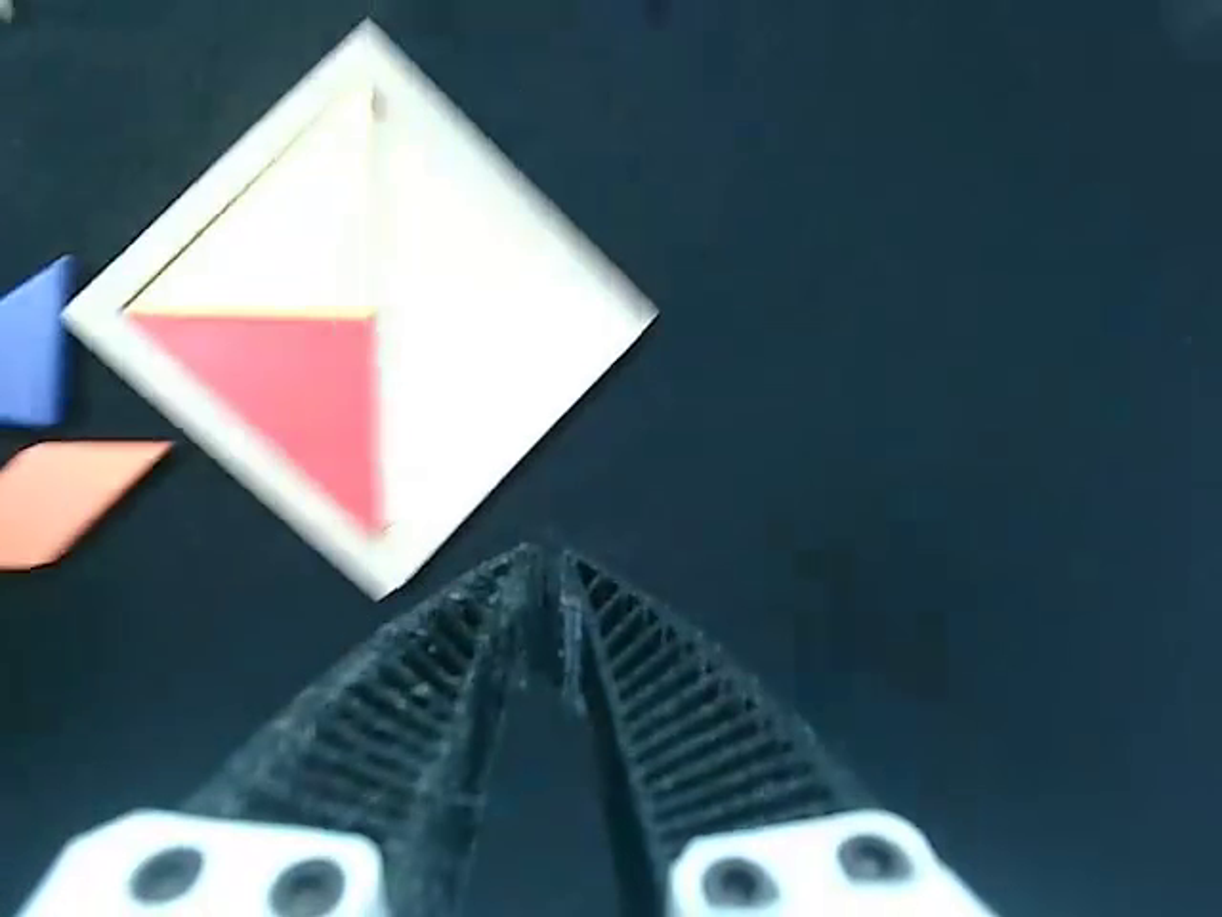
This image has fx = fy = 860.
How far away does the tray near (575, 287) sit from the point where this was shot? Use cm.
27.1 centimeters

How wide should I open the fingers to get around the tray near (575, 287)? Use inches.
4.8 inches

